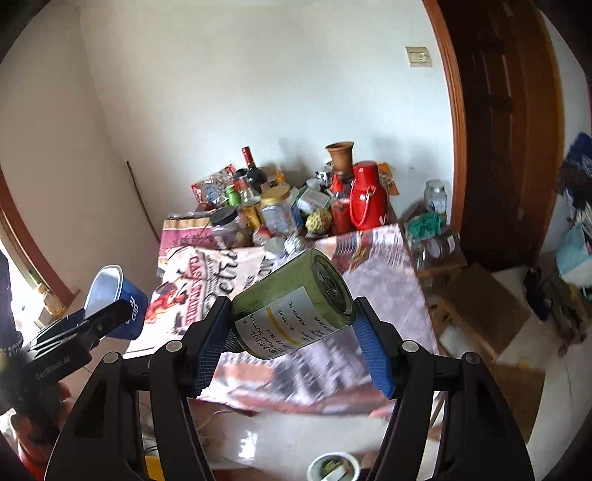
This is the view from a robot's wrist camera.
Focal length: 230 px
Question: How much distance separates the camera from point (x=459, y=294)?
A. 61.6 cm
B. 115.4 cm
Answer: A

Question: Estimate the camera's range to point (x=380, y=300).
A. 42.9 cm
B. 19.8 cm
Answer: A

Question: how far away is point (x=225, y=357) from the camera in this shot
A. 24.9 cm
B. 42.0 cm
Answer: B

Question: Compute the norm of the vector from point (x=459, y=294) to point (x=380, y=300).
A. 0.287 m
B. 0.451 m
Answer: B

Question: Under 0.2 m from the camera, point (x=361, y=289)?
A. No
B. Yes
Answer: A

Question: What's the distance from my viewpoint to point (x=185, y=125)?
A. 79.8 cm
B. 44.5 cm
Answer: A

